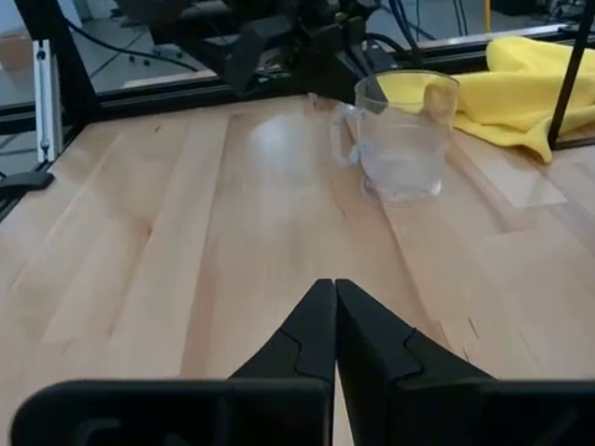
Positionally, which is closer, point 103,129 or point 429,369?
point 429,369

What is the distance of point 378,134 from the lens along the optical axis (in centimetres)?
29.1

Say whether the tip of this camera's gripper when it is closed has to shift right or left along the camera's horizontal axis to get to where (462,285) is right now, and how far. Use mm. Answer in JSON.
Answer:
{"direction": "right", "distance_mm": 88}

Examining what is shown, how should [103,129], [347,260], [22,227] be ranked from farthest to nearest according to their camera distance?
[103,129]
[22,227]
[347,260]

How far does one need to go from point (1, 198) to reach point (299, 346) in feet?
1.440

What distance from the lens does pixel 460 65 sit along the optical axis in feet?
1.719

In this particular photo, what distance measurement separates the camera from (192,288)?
26.3 centimetres

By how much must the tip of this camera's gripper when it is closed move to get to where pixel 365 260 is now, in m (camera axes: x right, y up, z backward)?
(0.033, -0.006, -0.157)

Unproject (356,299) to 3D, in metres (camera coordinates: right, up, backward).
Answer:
(0.013, -0.017, -0.091)

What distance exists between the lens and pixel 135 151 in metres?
0.442

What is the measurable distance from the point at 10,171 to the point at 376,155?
42.1cm

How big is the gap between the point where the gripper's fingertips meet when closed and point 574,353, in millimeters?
161

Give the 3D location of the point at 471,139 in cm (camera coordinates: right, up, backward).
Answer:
(16.6, 8.0, -38.3)

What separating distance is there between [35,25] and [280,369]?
0.559m

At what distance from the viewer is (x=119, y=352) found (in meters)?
0.228

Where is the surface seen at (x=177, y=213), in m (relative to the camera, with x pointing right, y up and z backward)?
(-0.099, 0.008, -0.335)

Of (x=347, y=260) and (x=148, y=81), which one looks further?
(x=148, y=81)

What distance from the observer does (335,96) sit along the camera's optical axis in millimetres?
339

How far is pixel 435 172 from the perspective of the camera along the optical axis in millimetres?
306

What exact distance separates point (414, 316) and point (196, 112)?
404 millimetres

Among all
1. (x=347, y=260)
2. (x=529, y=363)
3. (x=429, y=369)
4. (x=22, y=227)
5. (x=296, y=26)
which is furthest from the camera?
(x=22, y=227)

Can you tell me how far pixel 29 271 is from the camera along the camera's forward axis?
11.61 inches

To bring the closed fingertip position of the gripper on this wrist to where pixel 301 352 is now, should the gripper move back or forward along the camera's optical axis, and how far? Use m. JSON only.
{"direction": "back", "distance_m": 0.043}

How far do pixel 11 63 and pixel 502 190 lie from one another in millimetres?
4817

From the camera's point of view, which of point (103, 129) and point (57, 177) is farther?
point (103, 129)

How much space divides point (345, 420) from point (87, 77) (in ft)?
1.683

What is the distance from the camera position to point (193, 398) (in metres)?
0.035
